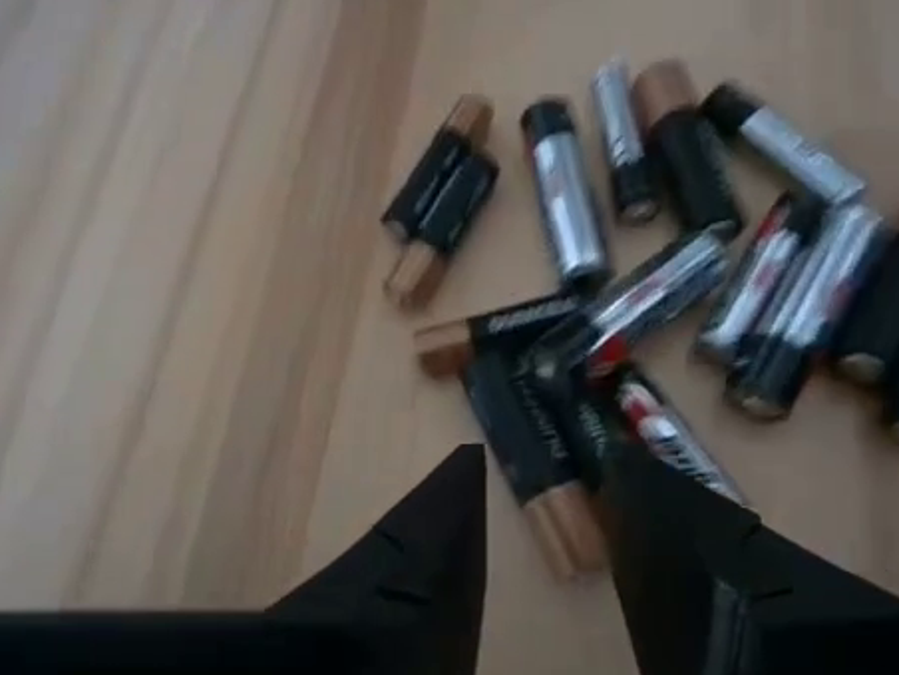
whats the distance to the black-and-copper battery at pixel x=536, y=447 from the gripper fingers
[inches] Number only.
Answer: 0.9
